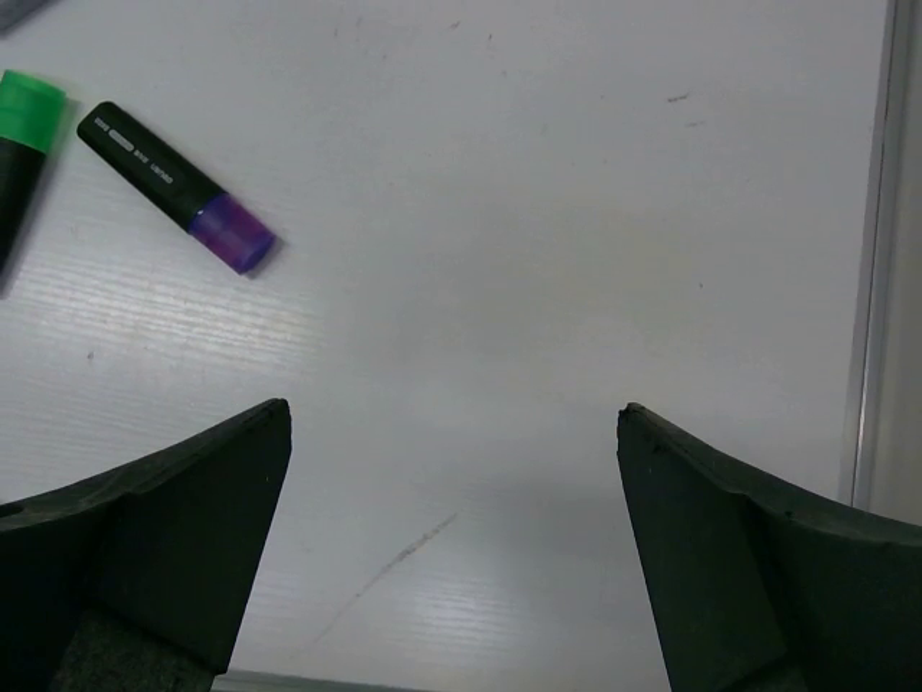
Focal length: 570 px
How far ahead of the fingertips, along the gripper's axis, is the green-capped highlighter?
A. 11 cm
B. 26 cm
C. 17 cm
C.

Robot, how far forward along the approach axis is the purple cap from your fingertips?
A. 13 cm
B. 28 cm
A.

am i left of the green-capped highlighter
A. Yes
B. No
B.

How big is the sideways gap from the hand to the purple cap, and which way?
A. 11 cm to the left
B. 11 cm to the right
A.

